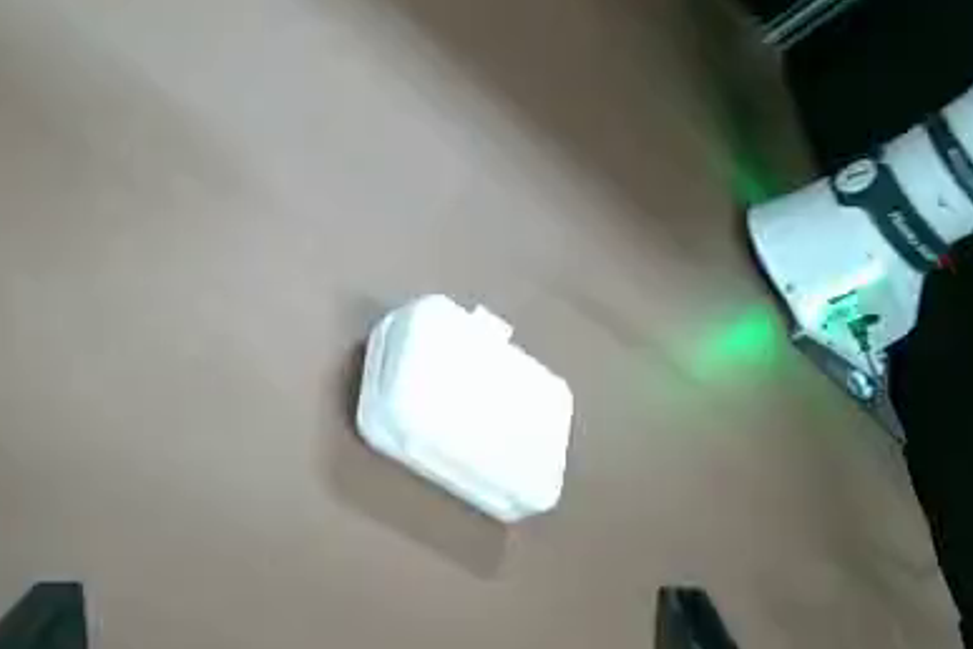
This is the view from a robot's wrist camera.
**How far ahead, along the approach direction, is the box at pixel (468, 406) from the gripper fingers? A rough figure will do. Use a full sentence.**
The approach depth from the fingertips to the box at pixel (468, 406) is about 29 centimeters.

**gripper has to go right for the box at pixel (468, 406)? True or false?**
true

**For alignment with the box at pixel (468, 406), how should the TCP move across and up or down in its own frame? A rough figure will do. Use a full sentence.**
The sideways and vertical offset from the gripper's axis to the box at pixel (468, 406) is 2 centimeters right and 4 centimeters down.

